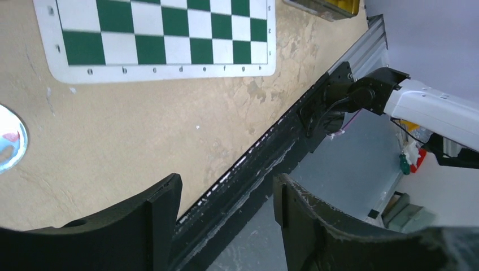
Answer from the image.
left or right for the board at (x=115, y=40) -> Left
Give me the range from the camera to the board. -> 11.4 inches
